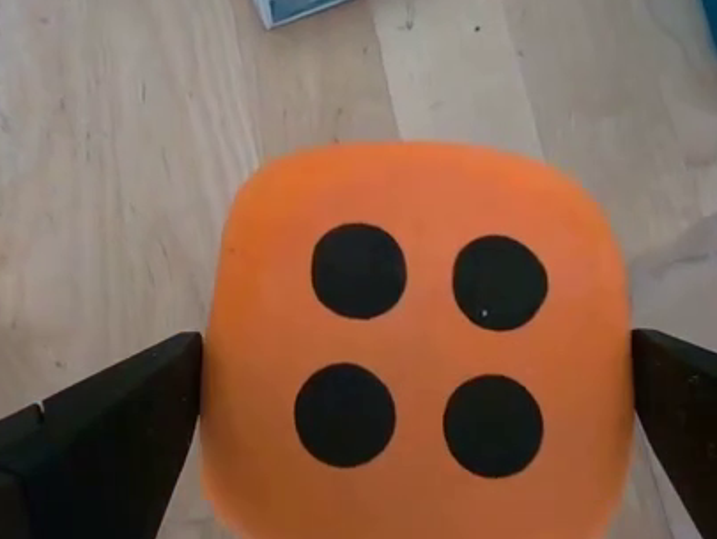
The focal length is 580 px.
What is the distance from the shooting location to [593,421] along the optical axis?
0.10 meters

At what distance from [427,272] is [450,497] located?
3.7cm

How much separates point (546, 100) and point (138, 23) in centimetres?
14.3

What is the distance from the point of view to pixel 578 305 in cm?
9.9

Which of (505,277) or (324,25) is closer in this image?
(505,277)

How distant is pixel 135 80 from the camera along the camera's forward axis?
191mm

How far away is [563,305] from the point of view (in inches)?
3.88

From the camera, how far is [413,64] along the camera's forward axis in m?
0.20

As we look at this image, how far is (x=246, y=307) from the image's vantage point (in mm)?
100

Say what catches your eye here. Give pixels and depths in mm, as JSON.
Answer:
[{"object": "orange die", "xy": [413, 350], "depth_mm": 97}]

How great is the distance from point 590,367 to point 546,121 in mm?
119

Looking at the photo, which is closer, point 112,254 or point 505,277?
point 505,277

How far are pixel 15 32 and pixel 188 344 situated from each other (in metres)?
0.16

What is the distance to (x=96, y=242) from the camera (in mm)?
181

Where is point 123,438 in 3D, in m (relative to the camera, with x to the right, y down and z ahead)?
(-0.032, 0.023, 0.077)

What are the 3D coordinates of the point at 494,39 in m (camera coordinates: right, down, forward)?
(0.048, -0.080, 0.197)

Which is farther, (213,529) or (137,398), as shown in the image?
(213,529)

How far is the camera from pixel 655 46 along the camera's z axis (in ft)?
0.65
